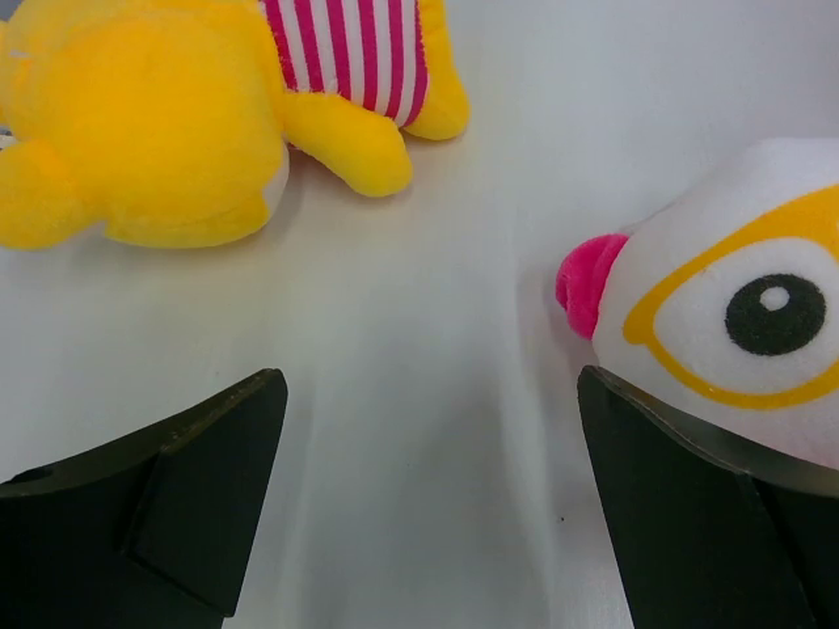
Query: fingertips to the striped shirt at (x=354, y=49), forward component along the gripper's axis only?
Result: roughly 0.125 m
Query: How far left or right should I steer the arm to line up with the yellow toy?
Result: left 0.100 m
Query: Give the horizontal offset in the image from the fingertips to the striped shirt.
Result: left 0.030 m
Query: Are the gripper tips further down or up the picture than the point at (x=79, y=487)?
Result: up
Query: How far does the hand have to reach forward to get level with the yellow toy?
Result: roughly 0.078 m
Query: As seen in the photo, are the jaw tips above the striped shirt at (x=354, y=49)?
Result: no
